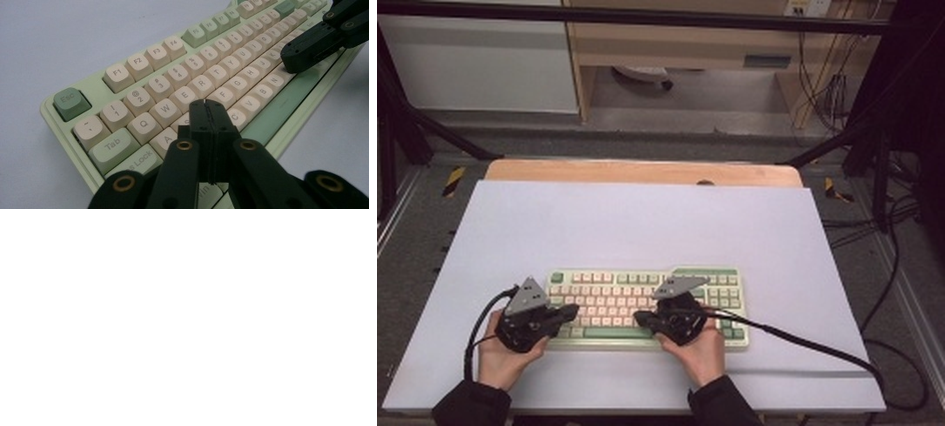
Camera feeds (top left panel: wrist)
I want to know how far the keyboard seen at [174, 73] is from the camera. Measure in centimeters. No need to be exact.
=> Approximately 15 centimeters.
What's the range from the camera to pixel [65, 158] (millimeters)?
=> 140 millimeters.
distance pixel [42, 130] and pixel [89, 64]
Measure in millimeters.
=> Estimated: 81 millimeters.
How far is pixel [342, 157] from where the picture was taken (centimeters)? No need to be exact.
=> About 16 centimeters from the camera.
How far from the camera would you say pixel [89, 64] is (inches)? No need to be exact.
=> About 8 inches from the camera.
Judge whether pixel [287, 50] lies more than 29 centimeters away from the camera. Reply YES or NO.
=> NO.
